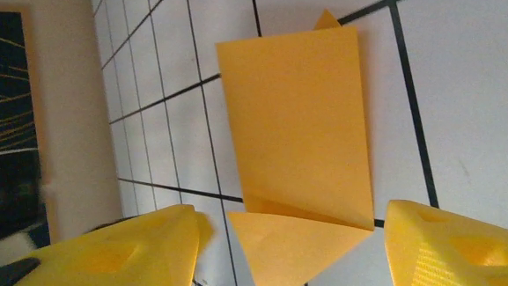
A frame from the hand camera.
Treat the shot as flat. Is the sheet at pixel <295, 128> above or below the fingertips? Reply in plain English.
In the shot, the sheet at pixel <295, 128> is above the fingertips.

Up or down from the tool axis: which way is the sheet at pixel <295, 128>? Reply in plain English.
For pointing at the sheet at pixel <295, 128>, the required vertical shift in the end effector's frame is down.

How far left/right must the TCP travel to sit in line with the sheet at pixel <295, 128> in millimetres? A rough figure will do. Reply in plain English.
Maybe 5 millimetres to the right.

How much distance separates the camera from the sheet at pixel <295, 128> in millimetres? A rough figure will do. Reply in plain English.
The sheet at pixel <295, 128> sits about 195 millimetres away.

